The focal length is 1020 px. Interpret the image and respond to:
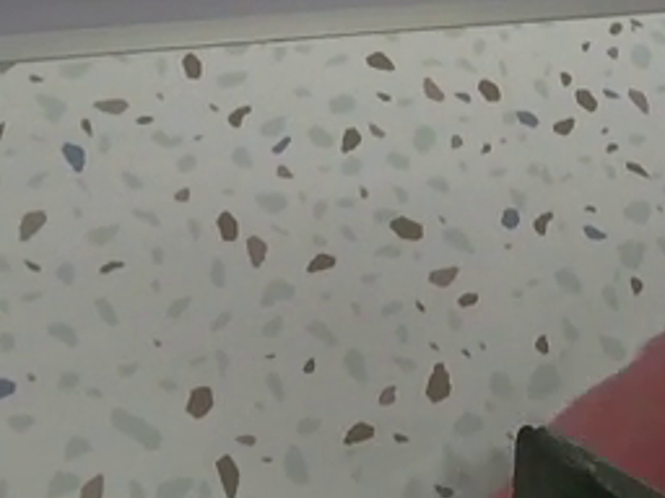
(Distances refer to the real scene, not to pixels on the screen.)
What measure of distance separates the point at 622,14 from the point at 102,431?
0.489 m

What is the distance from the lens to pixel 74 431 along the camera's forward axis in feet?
1.761

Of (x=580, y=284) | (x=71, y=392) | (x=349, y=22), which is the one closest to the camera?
(x=71, y=392)

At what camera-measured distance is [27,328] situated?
0.557 m

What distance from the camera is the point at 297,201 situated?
0.633 metres

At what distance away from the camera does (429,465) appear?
0.573m

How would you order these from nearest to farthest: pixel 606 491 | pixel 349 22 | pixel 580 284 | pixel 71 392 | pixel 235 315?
pixel 606 491 → pixel 71 392 → pixel 235 315 → pixel 580 284 → pixel 349 22

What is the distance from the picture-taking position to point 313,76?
67.9cm

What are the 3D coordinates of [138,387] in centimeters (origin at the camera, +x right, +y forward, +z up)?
(-10.8, 55.6, -7.7)

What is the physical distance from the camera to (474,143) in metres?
0.682

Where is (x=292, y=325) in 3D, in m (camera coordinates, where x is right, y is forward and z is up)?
(-0.024, 0.594, -0.045)

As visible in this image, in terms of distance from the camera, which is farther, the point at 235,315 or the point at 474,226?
the point at 474,226

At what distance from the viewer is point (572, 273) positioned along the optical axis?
65.3 cm

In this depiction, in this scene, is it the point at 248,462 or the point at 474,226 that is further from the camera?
the point at 474,226

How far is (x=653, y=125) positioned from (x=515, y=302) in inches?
7.27

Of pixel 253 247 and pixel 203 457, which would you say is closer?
pixel 203 457

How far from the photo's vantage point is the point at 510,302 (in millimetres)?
633

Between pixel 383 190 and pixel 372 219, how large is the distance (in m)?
0.023

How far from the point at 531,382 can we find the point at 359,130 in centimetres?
19.5

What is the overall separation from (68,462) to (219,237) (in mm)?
162

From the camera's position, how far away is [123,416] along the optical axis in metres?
0.547

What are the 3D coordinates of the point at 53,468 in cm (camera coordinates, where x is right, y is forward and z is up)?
(-14.8, 52.6, -11.6)

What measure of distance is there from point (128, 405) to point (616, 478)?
1.502ft
